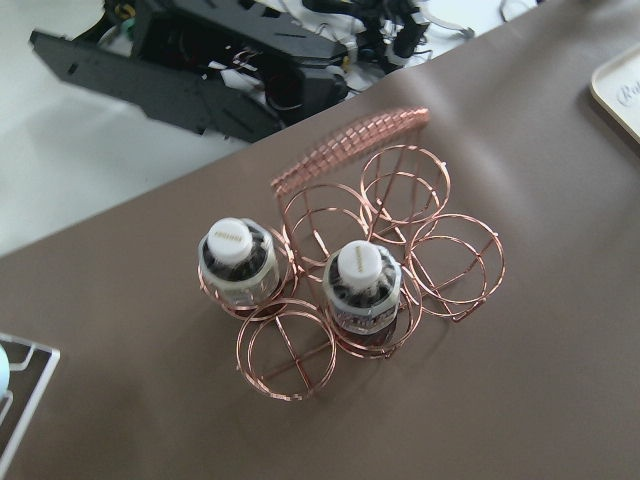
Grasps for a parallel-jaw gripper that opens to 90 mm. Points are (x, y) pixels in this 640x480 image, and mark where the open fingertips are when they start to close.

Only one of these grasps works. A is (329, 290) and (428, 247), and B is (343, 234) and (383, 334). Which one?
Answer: B

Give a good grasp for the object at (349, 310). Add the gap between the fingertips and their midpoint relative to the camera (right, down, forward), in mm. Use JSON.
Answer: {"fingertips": [[315, 284], [408, 291]], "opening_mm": 70, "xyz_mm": [31, 34, 350]}

